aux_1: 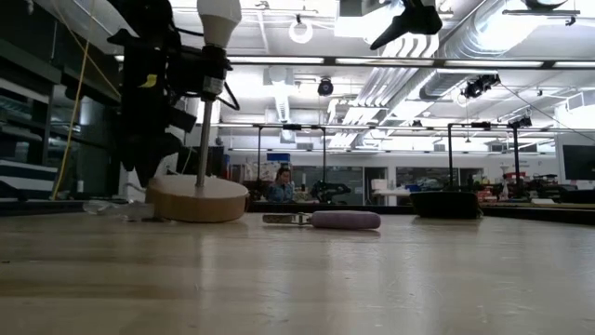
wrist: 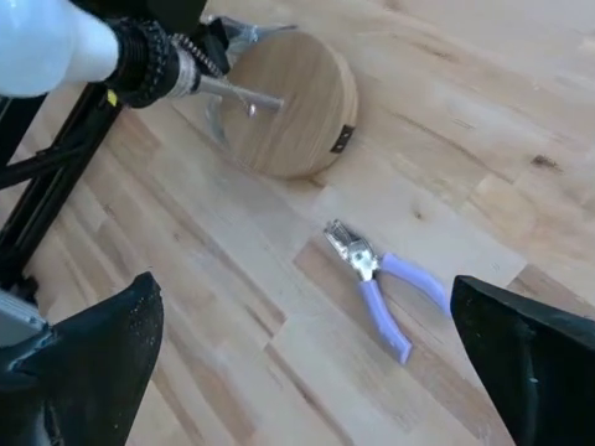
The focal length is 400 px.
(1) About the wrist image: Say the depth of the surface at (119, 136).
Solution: The depth is 55.9 centimeters.
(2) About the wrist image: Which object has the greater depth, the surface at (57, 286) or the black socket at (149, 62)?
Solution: The surface at (57, 286) is deeper.
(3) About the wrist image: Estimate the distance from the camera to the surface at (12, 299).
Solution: Around 55.8 centimeters.
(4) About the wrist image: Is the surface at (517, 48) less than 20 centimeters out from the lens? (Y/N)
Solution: N
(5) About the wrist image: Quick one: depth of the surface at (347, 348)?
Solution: 37.0 centimeters or so.
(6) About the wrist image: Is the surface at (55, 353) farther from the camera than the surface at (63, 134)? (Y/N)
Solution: N
